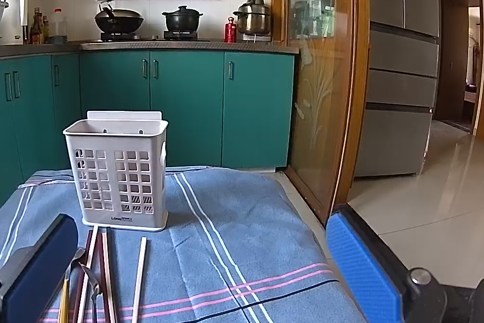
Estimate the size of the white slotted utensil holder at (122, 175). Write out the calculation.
Physical size ≈ 17.8 cm
Opposite edges: (115, 111), (115, 226)
Apparent size = 226 − 111 = 115 px
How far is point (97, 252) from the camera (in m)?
0.37
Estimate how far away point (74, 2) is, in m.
1.92
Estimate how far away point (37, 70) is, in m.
1.09
